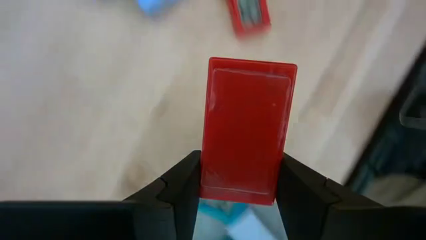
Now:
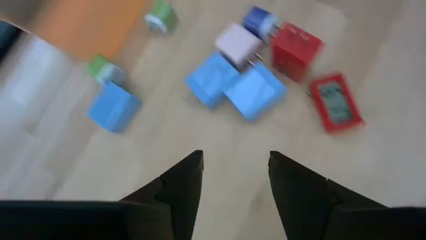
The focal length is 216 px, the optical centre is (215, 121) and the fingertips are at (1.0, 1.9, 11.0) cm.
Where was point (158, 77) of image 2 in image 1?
out of view
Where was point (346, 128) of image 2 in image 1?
[255, 31]
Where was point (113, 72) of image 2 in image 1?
out of view
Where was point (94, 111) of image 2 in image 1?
out of view
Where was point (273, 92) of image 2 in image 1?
out of view
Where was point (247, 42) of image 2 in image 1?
out of view
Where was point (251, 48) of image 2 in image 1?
out of view
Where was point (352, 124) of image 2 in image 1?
[261, 27]
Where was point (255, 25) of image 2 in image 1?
out of view
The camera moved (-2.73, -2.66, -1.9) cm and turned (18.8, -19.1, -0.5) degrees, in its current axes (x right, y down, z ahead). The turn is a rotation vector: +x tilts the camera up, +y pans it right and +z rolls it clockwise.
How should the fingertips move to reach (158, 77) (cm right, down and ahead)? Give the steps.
Match in image 1: out of view, so can't triangulate
Depth by eye ≈ 30.5 cm
Right of the camera ≈ -8.1 cm
Down from the camera ≈ -6.4 cm
Offset = (right, down, depth) − fingertips = (-8.1, -6.4, 30.5) − (1.0, 1.9, 11.0) = (-9.1, -8.3, 19.5) cm
Would the fingertips close on that exact spot? no
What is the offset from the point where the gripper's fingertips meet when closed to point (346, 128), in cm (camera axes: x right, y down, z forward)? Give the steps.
Match in image 1: (255, 31)
Lens distortion: small
Corrected for the turn = (255, 31) rotated by (-18.8, 19.1, 0.5) degrees = (332, 102)
Disparity in y = 102 − 128 = -26 px
Pixels from centre = 102 − 121 = -19 px
Depth = (focal length × move down − pixels from centre × move ahead) ÷ disparity = (216 × (-2.66) − (-19) × (-1.9)) ÷ (-26) = (-574.56 − 36.1) ÷ (-26) = -610.66 ÷ (-26) = 23.5 cm
Right of the camera ≈ 14.4 cm
Down from the camera ≈ 0.7 cm
Offset = (right, down, depth) − fingertips = (14.4, 0.7, 23.5) − (1.0, 1.9, 11.0) = (13.4, -1.2, 12.5) cm
Would the fingertips close on that exact spot? no
